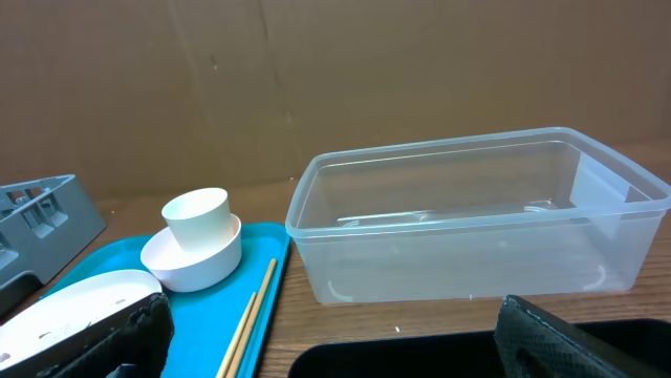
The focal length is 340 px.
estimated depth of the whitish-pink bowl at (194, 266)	14 in.
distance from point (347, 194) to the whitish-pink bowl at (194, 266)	8 in.
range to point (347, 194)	18 in.
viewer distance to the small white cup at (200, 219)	15 in.
